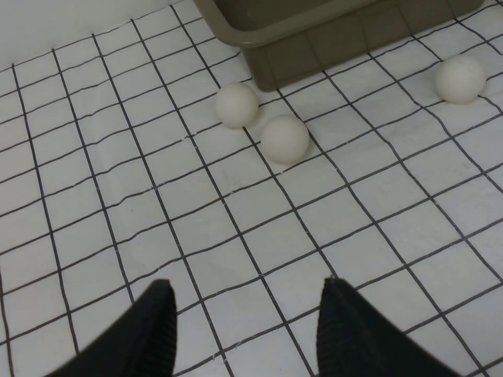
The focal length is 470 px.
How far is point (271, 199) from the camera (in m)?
0.389
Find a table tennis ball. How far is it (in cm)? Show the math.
Location: (237, 103)
Edges: (236, 82), (236, 128)
Apparent span = 128 - 82 = 46 px
True span: about 4.0 cm
Distance = focal length * true span / apparent span = 470 * 4.0 / 46 = 40.9 cm
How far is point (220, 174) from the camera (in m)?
0.411
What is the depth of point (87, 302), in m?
0.363
